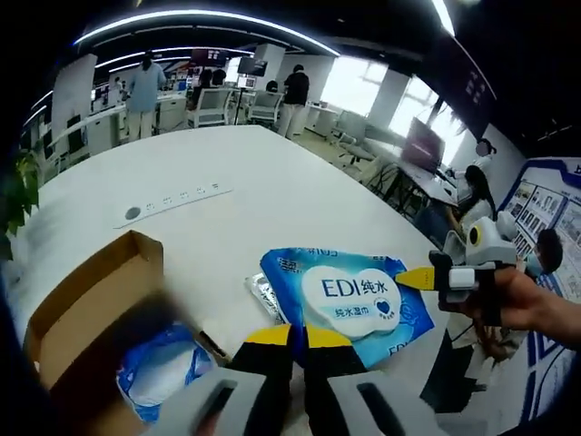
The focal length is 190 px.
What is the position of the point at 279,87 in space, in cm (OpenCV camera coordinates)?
(-30.1, -222.9, 220.6)

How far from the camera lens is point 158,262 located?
15.1 centimetres

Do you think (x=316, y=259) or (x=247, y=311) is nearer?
(x=316, y=259)

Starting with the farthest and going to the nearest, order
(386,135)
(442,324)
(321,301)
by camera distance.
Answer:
(386,135) > (442,324) > (321,301)

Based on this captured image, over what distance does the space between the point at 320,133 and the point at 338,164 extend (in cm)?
175.6

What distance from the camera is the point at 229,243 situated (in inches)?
12.35

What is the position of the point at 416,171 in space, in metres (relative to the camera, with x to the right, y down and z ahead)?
(0.538, -0.303, 0.725)

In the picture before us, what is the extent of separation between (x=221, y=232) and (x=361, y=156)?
246.8 centimetres

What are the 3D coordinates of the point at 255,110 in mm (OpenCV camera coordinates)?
(-658, -1903, 2367)

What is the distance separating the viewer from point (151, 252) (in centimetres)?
16.5

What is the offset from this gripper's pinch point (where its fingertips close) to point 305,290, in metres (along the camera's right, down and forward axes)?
(0.007, -0.012, 0.010)

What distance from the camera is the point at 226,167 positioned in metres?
0.498

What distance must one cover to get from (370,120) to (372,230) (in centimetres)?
419.5

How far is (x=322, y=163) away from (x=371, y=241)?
410 millimetres

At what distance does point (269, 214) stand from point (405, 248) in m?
0.359

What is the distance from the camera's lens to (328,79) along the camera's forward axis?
348.6 cm

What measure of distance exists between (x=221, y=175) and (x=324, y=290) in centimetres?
43.9

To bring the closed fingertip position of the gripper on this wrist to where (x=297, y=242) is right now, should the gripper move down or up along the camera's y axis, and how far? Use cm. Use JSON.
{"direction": "up", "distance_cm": 3.9}

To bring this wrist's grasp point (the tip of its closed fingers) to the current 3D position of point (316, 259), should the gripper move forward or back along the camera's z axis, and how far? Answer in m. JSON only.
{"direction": "forward", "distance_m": 0.036}

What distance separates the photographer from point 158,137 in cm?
57.7

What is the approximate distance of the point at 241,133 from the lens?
2.481ft

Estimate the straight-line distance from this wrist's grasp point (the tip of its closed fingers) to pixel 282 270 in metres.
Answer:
0.032

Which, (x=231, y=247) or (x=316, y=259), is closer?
(x=316, y=259)

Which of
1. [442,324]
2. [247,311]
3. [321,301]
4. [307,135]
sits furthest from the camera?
[307,135]

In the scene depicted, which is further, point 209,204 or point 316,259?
point 209,204

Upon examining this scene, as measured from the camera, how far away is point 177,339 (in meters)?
0.139

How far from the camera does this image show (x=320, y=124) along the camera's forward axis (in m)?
3.796
